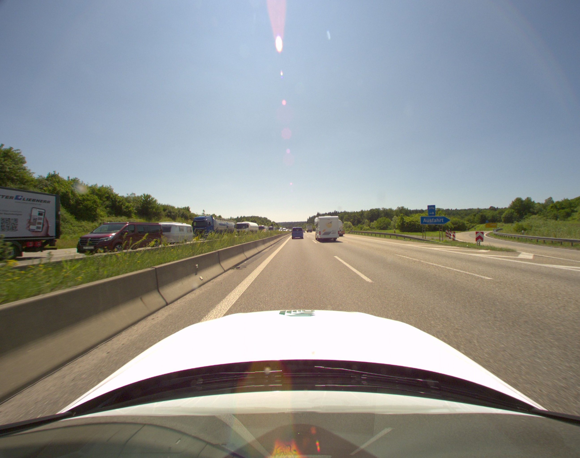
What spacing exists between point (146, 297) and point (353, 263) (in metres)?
7.40

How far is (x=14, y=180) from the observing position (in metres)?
23.9

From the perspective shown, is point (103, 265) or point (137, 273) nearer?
point (137, 273)

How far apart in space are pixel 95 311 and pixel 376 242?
71.1 ft

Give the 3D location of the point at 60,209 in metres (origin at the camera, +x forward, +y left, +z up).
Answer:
(12.98, 13.96, 1.06)

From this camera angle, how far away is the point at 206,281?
632 centimetres

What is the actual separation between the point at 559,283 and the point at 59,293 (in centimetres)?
1019

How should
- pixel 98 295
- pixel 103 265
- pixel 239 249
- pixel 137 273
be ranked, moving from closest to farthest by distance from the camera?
1. pixel 98 295
2. pixel 137 273
3. pixel 103 265
4. pixel 239 249

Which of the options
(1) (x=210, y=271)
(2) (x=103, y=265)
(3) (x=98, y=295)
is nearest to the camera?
(3) (x=98, y=295)

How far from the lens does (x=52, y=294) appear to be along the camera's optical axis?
259 centimetres

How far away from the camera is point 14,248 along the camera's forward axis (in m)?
3.17

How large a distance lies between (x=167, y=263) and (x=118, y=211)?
41.9 meters

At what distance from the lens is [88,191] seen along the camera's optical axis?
33.8 meters

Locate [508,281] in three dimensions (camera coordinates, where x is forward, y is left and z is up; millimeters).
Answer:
(5806, -5750, -1422)

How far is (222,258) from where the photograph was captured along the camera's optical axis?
8238mm

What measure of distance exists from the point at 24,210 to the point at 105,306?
45.6ft

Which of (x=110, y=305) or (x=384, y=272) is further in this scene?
(x=384, y=272)

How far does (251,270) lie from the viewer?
8.19m

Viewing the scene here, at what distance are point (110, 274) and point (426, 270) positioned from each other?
28.0ft

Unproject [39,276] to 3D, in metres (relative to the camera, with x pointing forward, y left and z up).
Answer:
(2.81, 3.29, -0.62)

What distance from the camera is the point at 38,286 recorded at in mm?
2662

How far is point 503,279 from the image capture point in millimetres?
6027
